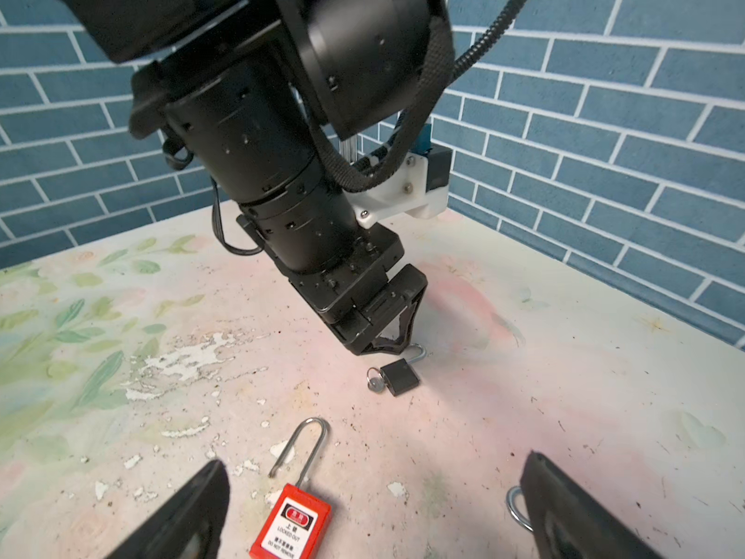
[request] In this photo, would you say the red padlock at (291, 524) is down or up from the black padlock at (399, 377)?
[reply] down
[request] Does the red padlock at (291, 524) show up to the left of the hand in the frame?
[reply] yes
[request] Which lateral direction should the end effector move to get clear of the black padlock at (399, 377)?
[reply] left
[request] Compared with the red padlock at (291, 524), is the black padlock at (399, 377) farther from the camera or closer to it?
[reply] farther
